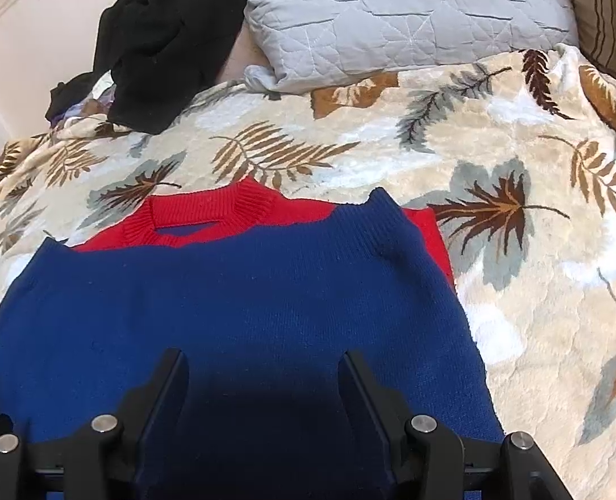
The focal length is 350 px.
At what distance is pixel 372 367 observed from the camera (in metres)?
0.160

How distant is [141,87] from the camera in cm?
52.2

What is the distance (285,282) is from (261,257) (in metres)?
0.033

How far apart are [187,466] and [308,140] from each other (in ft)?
1.101

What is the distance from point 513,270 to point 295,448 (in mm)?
182

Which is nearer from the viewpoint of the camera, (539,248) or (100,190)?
(539,248)

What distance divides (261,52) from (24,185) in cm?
54.4

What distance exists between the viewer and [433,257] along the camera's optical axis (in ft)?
0.685

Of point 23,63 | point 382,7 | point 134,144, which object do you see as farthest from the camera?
point 23,63

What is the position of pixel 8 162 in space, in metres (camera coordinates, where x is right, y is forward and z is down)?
(-0.688, 0.576, -0.218)

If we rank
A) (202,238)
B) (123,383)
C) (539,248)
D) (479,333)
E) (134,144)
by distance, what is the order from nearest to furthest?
(123,383)
(479,333)
(539,248)
(202,238)
(134,144)

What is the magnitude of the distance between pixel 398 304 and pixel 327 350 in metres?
0.046

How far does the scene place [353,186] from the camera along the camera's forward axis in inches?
12.09

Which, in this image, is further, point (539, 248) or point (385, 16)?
point (385, 16)

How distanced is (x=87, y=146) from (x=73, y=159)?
0.035 metres

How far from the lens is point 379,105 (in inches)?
15.34

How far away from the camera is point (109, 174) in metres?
0.439

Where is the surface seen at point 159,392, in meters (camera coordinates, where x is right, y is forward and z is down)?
(-0.040, 0.084, 0.039)

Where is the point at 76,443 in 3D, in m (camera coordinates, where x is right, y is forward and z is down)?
(-0.050, 0.056, 0.043)

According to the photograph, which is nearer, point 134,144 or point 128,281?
point 128,281

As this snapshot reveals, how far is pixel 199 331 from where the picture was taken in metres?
0.184

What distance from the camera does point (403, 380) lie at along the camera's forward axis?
148 millimetres

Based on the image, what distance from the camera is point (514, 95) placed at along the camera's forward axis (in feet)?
1.152
